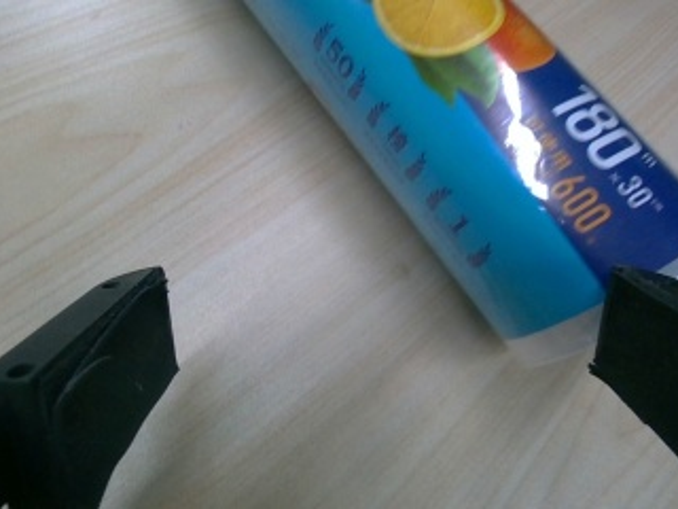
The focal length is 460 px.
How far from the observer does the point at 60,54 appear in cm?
15.2

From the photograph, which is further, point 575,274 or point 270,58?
point 270,58

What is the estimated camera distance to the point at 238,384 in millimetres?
126

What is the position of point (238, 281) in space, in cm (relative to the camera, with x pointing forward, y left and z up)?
(13.6, 3.0, -0.8)

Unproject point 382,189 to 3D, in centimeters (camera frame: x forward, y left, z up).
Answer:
(15.9, -1.5, 2.2)

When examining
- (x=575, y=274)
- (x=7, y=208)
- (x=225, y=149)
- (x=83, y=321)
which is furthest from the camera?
(x=225, y=149)

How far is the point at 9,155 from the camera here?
0.443ft

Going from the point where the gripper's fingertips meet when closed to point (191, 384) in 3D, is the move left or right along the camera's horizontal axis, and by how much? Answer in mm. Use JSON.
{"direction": "left", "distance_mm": 49}

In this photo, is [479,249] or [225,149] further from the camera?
[225,149]

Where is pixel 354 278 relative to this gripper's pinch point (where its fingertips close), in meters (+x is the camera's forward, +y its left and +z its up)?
(0.031, 0.005, 0.000)

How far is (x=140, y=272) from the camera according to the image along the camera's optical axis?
0.276 ft

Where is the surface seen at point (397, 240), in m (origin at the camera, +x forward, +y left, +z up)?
(0.153, -0.019, 0.005)

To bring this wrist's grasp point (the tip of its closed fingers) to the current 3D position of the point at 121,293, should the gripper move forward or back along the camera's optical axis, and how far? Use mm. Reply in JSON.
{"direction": "back", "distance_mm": 38}

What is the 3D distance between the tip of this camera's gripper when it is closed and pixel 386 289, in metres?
0.032

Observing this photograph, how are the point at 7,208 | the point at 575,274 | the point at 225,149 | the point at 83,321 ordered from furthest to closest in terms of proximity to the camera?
the point at 225,149, the point at 7,208, the point at 575,274, the point at 83,321

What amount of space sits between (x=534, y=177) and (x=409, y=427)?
0.248 ft

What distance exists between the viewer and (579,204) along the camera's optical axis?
0.106 metres

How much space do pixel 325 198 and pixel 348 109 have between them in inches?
1.33

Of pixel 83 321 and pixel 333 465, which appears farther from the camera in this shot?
pixel 333 465

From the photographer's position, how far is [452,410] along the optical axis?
0.135 metres

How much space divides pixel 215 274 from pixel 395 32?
82 millimetres

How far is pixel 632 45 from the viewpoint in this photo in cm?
21.9

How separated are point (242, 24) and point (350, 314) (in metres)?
0.118

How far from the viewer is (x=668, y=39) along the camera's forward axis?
0.227 m

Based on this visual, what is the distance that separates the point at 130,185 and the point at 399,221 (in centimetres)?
8.6

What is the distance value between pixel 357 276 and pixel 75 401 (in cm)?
9.4

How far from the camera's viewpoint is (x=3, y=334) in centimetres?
11.7
